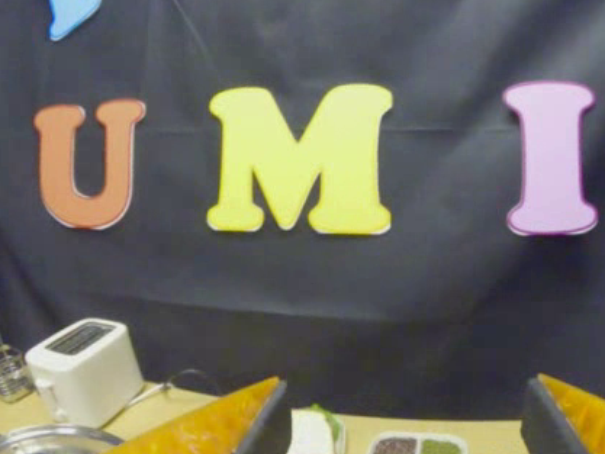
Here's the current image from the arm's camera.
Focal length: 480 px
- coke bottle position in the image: not in this picture
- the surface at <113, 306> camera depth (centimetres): 100
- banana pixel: can't see any banana
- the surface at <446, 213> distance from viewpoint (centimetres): 81
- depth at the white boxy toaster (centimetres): 74
